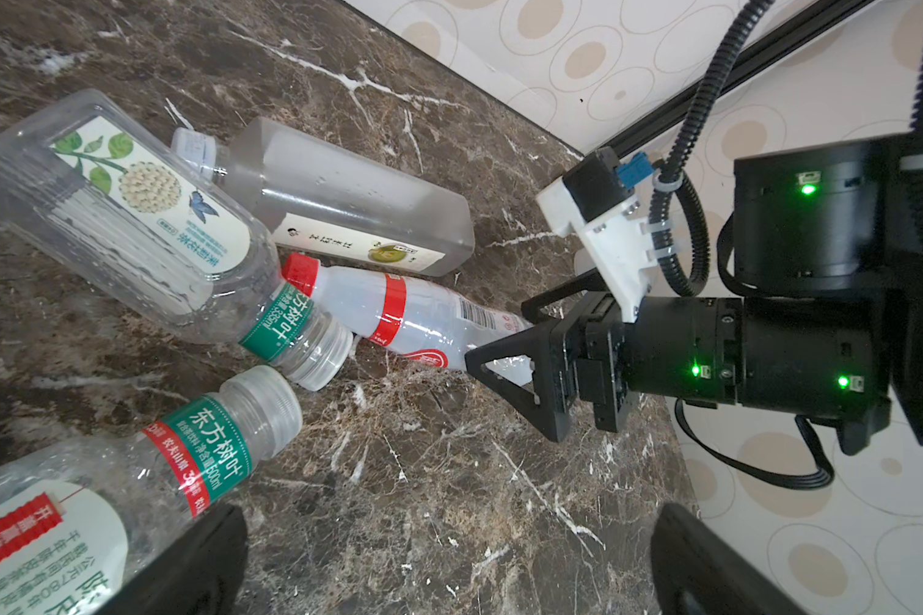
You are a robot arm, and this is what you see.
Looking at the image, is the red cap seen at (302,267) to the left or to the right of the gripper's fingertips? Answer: left
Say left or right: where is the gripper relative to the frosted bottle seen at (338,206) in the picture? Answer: right
